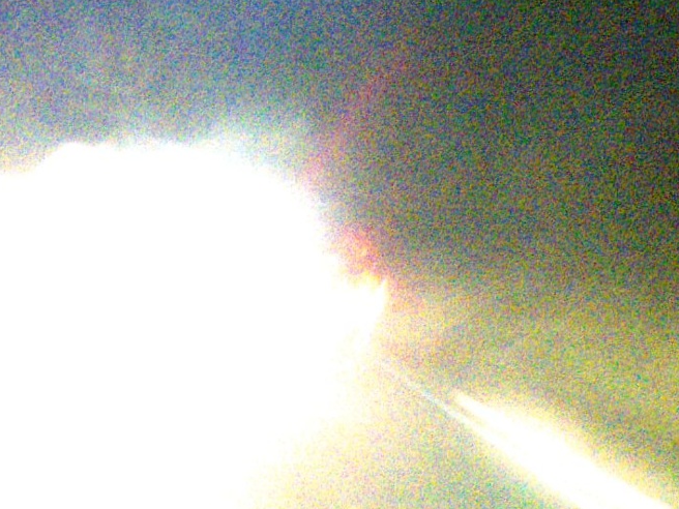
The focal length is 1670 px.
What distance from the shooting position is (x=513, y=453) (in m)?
14.9

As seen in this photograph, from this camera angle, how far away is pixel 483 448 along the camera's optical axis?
15079 mm

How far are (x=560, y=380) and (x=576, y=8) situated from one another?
625 inches

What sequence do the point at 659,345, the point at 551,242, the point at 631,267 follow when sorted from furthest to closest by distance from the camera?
1. the point at 551,242
2. the point at 631,267
3. the point at 659,345

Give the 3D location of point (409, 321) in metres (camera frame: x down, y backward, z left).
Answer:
(1.03, -26.89, -1.12)

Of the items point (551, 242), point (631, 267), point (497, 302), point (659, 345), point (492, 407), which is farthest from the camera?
point (551, 242)

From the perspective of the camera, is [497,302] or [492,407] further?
[497,302]

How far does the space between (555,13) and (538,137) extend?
800cm

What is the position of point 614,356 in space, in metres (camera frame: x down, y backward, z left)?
(1.21, -20.86, -3.43)

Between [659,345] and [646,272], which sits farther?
[646,272]

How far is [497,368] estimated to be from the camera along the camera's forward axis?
24.8m

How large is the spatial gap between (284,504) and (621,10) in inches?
924

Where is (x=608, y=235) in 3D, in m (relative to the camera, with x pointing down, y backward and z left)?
(-0.38, -35.41, -5.68)

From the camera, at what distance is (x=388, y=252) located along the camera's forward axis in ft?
88.4

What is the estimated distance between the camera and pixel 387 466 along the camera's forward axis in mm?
13729

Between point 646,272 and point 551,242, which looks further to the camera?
point 551,242

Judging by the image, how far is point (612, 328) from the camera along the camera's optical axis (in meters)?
23.2

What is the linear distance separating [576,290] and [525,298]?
17.6 ft

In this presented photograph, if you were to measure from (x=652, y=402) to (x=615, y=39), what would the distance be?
54.8ft

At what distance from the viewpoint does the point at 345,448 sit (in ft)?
49.3

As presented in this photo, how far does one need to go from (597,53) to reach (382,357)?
1079 cm

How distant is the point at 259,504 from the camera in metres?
11.2

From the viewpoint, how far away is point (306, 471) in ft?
43.7
